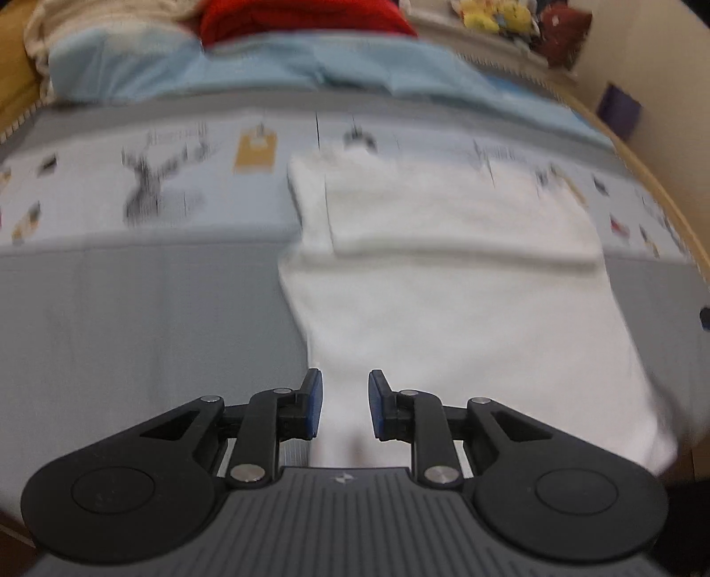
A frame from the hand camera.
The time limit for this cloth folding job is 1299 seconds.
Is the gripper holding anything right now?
No, the gripper's fingers are open and nothing is held between them.

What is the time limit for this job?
The time limit is 1299 seconds.

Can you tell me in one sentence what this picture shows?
A black two-fingered gripper is over a bed with a grey cover, a patterned band with a deer design, and a white cloth laid out on top.

So how far away from us is the light blue cover at pixel x=310, y=71 in this picture?
0.616 m

